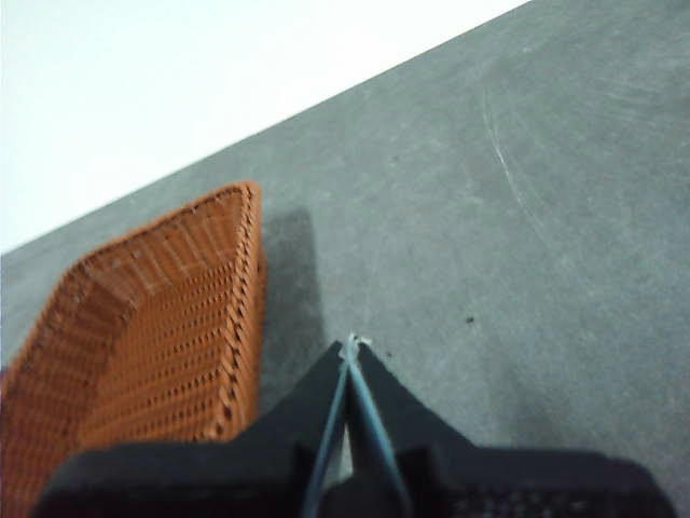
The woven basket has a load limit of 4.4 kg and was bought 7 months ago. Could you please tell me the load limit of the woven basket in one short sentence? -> The woven basket has a load limit of 4.4 kg.
How long would a straight line from point (300, 21) to point (584, 295) be? Use cm. -> Point (300, 21) and point (584, 295) are 55 centimeters apart.
If you stretched a string from point (86, 232) straight to the brown wicker basket located at (151, 335), how long would it be? Use cm. -> Taking depth into account, point (86, 232) and the brown wicker basket located at (151, 335) are 39 centimeters apart.
Which sits further from the lens, point (563, 91) or point (288, 122)? -> Out of point (288, 122) and point (563, 91), the one further from the camera is point (288, 122).
Estimate depth: the brown wicker basket located at (151, 335). Use cm. -> From where the picture was taken, the brown wicker basket located at (151, 335) is about 39 centimeters away.
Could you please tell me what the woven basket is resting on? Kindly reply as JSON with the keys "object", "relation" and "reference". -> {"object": "woven basket", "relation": "on", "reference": "grey surface"}
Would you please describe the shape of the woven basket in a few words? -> Roughly rectangular with rounded corners
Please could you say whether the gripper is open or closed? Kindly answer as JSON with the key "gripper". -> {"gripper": "closed"}
